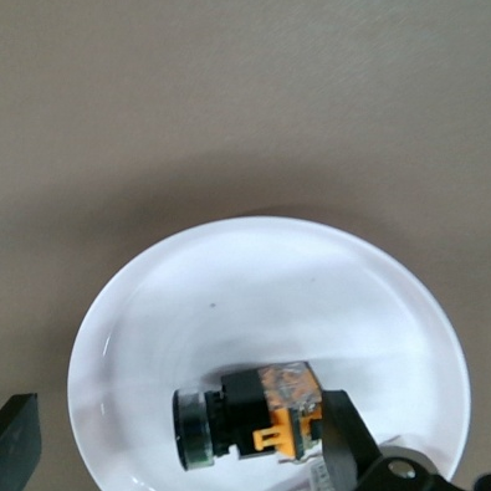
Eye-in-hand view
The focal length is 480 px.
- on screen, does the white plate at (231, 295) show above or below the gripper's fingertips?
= above
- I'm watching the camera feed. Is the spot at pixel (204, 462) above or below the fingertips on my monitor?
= below
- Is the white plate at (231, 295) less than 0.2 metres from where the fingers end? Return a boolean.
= true
